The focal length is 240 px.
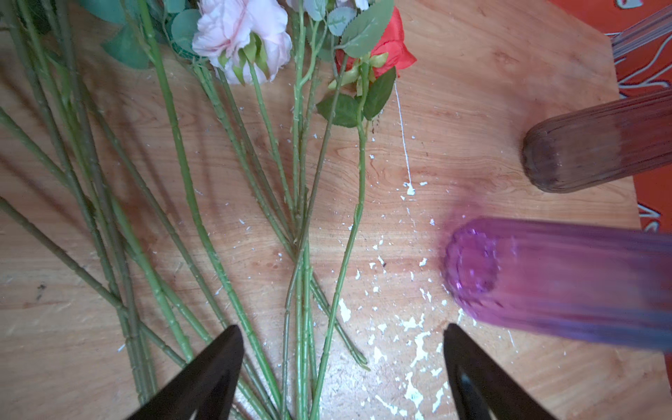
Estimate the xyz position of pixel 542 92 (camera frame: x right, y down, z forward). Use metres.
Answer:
(0.339, -0.173, 0.394)

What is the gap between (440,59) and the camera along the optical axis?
314 millimetres

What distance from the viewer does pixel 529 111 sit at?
0.373 metres

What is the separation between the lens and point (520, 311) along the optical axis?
0.649ft

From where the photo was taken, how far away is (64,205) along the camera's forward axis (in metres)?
0.160

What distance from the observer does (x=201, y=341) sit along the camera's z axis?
179mm

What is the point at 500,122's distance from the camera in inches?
13.51

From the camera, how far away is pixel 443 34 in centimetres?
32.3

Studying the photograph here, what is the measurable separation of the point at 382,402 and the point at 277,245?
0.568 ft

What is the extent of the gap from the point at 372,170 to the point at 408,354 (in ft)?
0.595

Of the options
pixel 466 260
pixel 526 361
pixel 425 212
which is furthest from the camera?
pixel 526 361

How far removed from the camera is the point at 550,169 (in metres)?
0.329

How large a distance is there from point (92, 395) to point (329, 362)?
164 mm

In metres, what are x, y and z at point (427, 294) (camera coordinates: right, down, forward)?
(0.097, 0.094, 0.259)

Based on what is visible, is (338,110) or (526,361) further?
(526,361)

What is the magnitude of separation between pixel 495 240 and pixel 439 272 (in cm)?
7.0

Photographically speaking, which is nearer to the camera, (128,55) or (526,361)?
(128,55)
